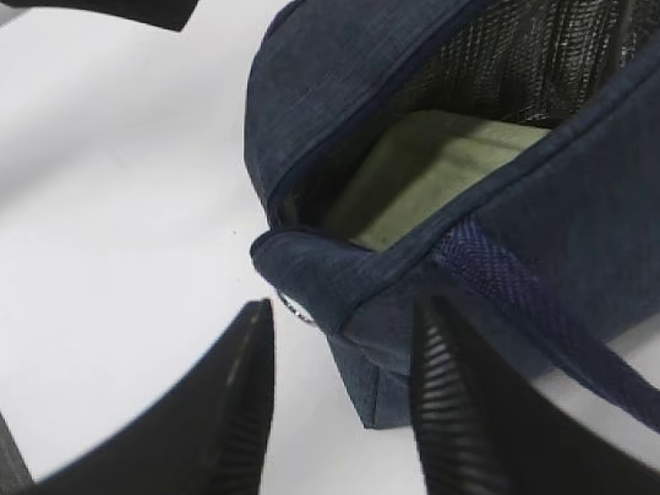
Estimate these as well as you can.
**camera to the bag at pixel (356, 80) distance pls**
Approximately 18.5 centimeters

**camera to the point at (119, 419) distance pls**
Approximately 34.8 centimeters

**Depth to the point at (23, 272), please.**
Approximately 43.5 centimeters

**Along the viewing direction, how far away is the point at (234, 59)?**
Approximately 54.0 centimeters

